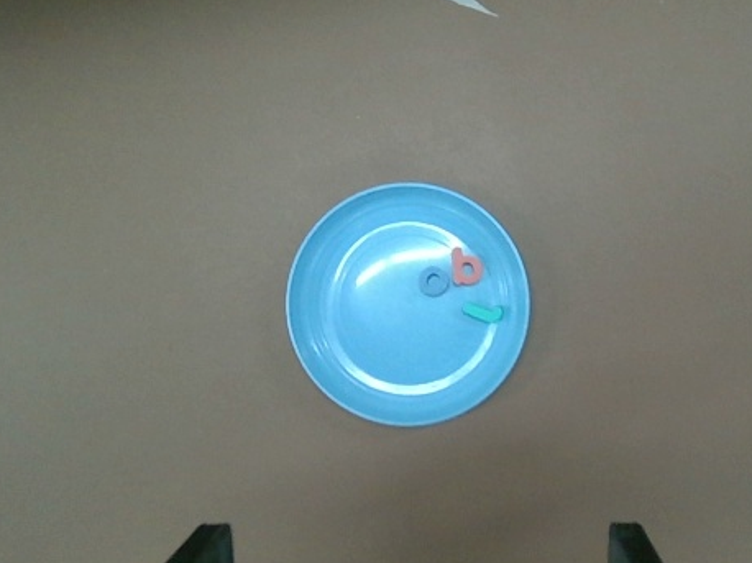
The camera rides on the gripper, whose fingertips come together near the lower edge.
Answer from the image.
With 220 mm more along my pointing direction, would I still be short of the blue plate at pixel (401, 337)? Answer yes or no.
Yes
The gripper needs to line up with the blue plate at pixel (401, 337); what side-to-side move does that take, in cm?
left: 4.2
